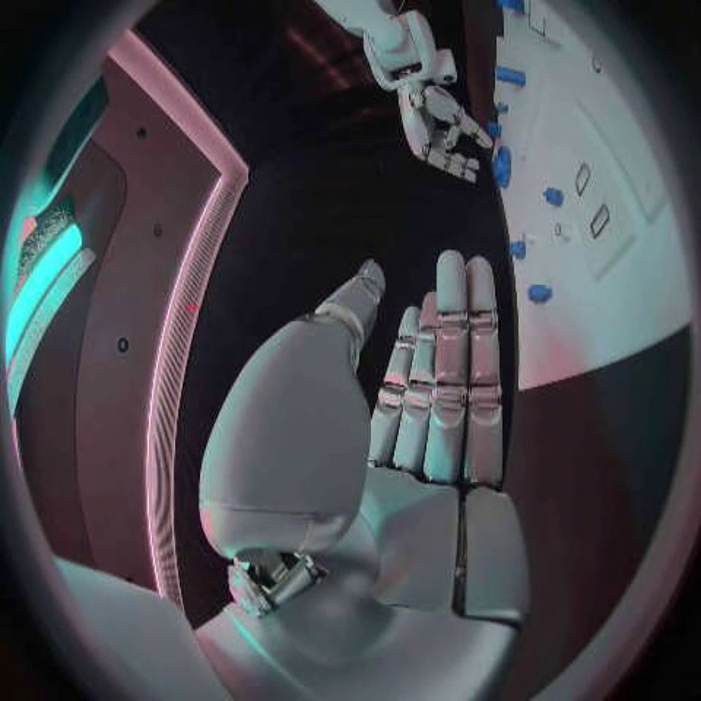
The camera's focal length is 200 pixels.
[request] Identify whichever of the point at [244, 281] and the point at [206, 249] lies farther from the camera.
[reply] The point at [206, 249] lies farther out.
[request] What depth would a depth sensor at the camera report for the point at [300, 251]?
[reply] Maybe 0.826 m.
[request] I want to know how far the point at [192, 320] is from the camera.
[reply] Roughly 1.076 m.
